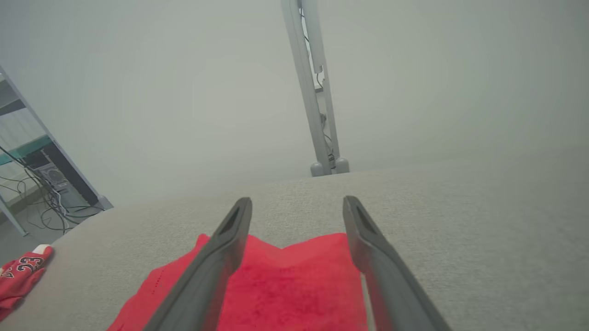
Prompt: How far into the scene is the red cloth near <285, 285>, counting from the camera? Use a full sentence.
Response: Looking through the camera, the red cloth near <285, 285> is about 156 millimetres away.

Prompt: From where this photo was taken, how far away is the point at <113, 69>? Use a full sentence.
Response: From the viewpoint of this photo, the point at <113, 69> is 643 millimetres away.

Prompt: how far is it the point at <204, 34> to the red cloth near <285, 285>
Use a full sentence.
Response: The Euclidean distance from the point at <204, 34> to the red cloth near <285, 285> measures 632 millimetres.

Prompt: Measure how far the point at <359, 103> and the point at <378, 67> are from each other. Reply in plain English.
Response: Straight-line distance, the point at <359, 103> to the point at <378, 67>: 91 millimetres.

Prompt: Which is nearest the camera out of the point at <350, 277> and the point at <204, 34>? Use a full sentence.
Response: Looking at the point at <350, 277> and the point at <204, 34>, what sits nearer the lens is the point at <350, 277>.

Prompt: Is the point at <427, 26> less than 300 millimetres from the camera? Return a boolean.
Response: False

